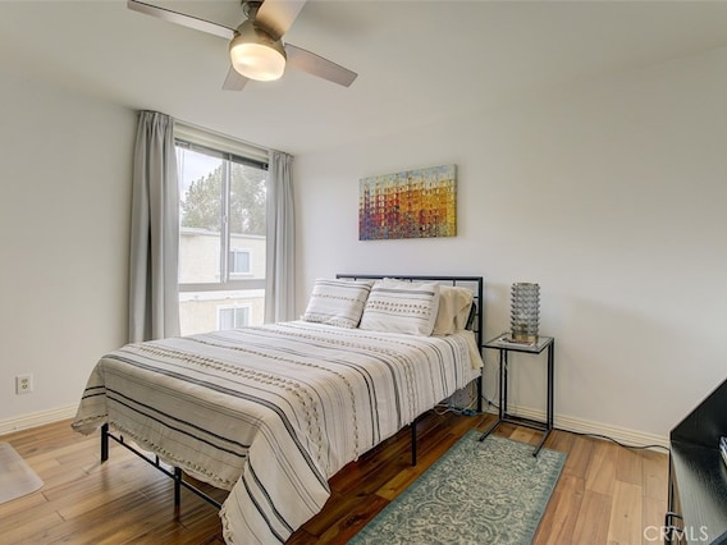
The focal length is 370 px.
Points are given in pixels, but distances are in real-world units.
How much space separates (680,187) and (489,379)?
184 cm

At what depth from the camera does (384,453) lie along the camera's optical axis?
2348mm

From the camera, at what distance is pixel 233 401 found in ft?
4.76

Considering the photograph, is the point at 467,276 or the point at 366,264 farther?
the point at 366,264

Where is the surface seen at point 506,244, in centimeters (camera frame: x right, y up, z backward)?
(113, 22, -293)

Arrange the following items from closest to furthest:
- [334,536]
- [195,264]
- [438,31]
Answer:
[334,536] → [438,31] → [195,264]

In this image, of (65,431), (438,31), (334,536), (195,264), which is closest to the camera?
(334,536)

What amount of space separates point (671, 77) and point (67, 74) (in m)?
3.96

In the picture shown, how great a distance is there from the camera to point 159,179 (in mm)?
3173

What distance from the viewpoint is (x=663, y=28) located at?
1.99 metres

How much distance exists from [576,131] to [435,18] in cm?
138

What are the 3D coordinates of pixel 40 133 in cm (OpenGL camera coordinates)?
(-234, 101, -271)

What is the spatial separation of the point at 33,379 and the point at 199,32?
8.71 feet

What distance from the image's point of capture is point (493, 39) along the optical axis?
6.86ft

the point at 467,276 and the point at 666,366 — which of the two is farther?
the point at 467,276

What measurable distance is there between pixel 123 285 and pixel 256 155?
1.89 meters

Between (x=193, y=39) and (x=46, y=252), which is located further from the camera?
(x=46, y=252)

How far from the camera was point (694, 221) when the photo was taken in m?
2.23

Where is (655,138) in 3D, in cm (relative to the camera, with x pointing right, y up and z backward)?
(187, 85, -234)

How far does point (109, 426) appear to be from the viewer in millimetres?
2263

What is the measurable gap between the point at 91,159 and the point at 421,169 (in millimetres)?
2708

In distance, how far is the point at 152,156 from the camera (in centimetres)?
315

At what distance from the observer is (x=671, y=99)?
2.30m
